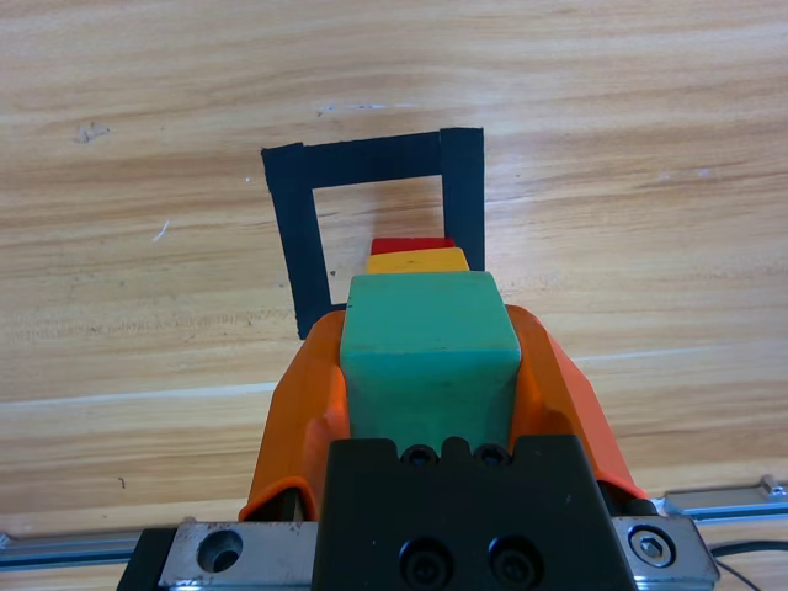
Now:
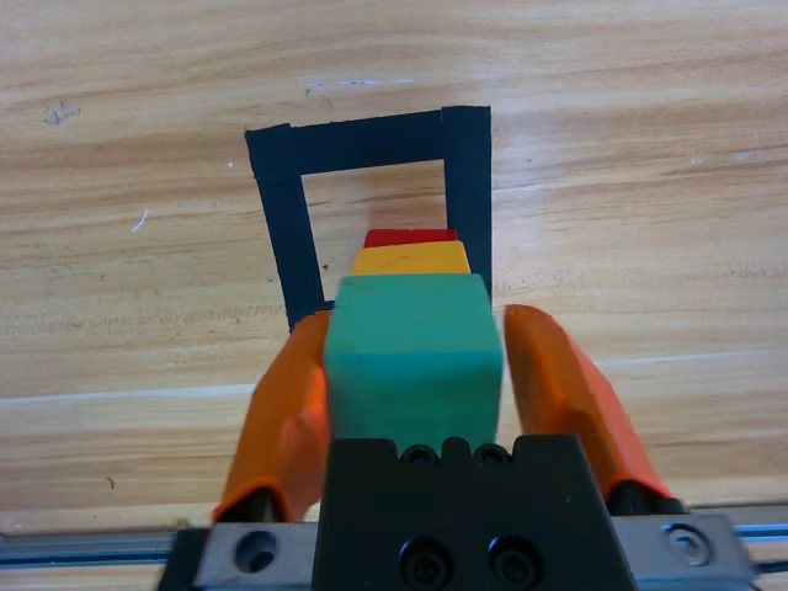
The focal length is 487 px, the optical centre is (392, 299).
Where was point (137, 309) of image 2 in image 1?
[154, 314]
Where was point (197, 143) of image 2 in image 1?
[217, 160]
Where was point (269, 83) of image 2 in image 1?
[284, 106]
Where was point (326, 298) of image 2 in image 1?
[333, 302]
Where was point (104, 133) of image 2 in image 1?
[130, 151]
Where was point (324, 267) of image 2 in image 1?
[331, 273]
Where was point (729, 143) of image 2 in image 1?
[692, 161]
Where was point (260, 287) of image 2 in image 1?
[271, 292]
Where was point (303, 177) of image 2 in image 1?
[314, 191]
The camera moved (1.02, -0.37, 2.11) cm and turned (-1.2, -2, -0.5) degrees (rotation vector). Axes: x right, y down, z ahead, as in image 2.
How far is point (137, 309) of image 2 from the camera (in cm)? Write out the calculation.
In image 1: (154, 314)
Lens distortion: small
With the camera's turn undone = (154, 314) rotated by (1.2, 2, 0.5) degrees = (175, 302)
Shift in x = 175 - 137 = 38 px
Pixels from centre = 175 - 392 = -217 px
Depth = (focal length * move right - pixels from centre * move ahead) / shift = (487 * 1.02 - (-217) * 2.11) / 38 = (496.74 - (-457.87)) / 38 = 954.61 / 38 = 25.1 cm
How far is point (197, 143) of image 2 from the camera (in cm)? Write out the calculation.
In image 1: (217, 160)
Lens distortion: small
With the camera's turn undone = (217, 160) rotated by (1.2, 2, 0.5) degrees = (236, 149)
Shift in x = 236 - 197 = 39 px
Pixels from centre = 236 - 392 = -156 px
Depth = (focal length * move right - pixels from centre * move ahead) / shift = (487 * 1.02 - (-156) * 2.11) / 39 = (496.74 - (-329.16)) / 39 = 825.9 / 39 = 21.2 cm
